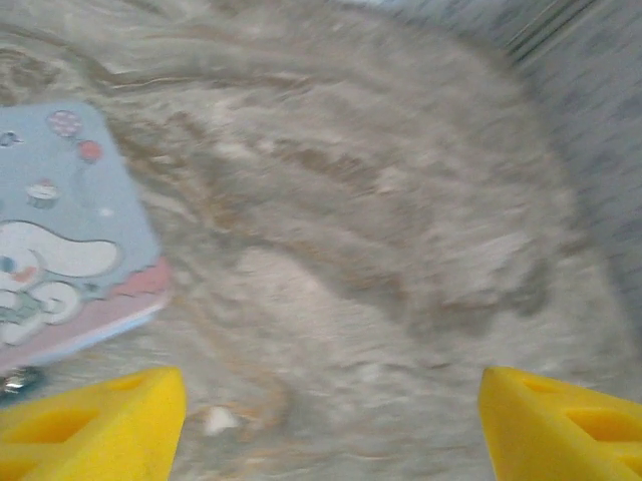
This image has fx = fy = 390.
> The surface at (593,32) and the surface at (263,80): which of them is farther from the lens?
the surface at (593,32)
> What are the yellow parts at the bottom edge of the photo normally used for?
They are normally used for gripping and picking up objects.
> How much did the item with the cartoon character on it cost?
The photo can't show what it cost, so I can't tell.
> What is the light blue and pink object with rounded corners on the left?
A flat case or tin with a cartoon design
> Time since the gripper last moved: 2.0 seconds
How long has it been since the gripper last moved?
2.0 seconds
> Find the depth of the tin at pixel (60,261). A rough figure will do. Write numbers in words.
nineteen centimetres
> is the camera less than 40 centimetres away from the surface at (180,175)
yes
